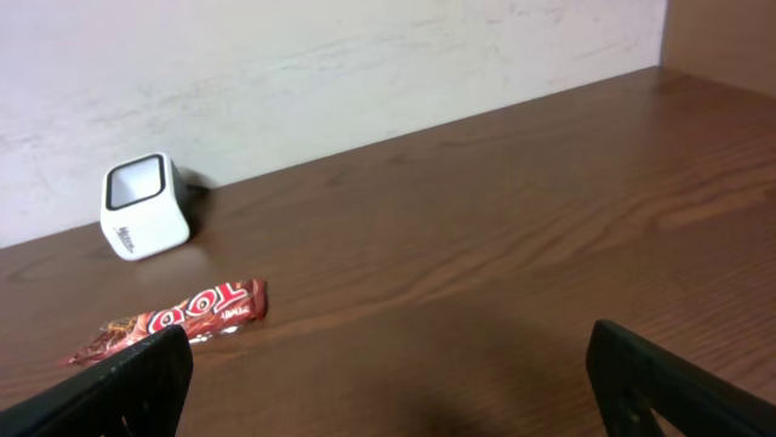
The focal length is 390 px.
how far in front of the tool tip is the red wrapper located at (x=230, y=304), along the approach
Use inches. Reply in plain English. -> 8.0 inches ahead.
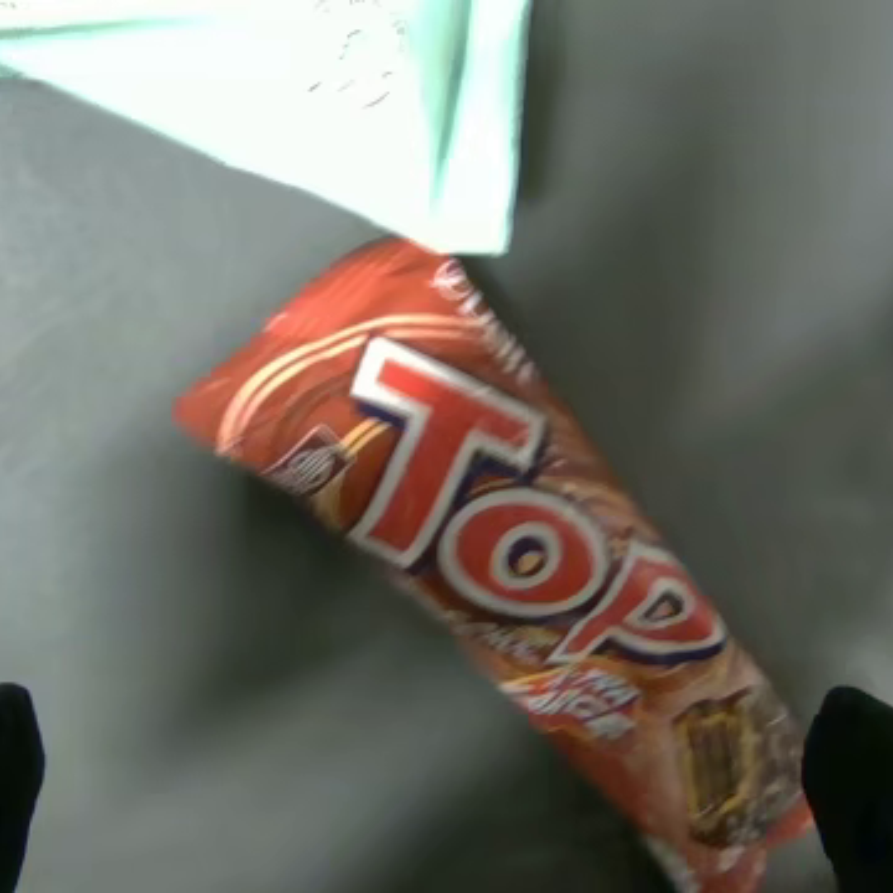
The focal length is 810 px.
how far in front of the tool tip is the pale green pouch, along the approach
Use inches. Reply in plain English. -> 1.7 inches ahead.
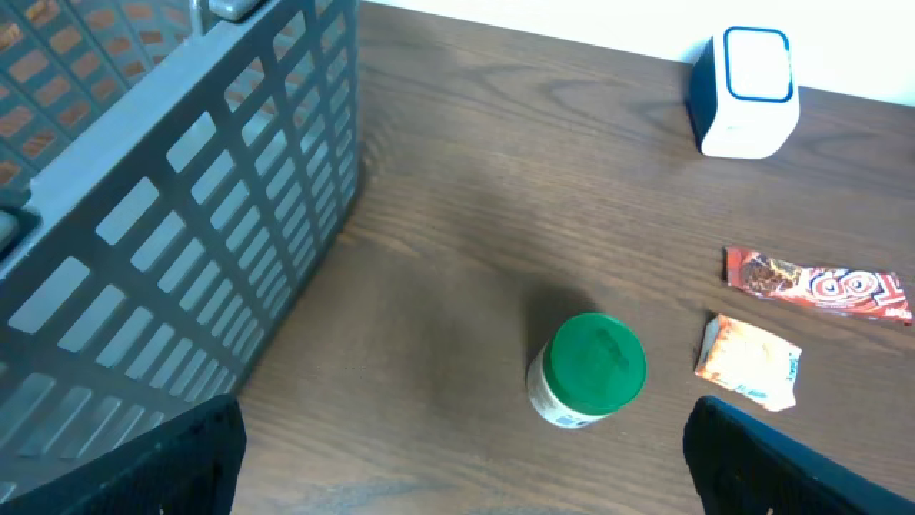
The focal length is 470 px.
how far in front of the tool tip is the basket located at (x=169, y=233), along the approach
Use inches. Reply in plain English. -> 4.1 inches ahead.
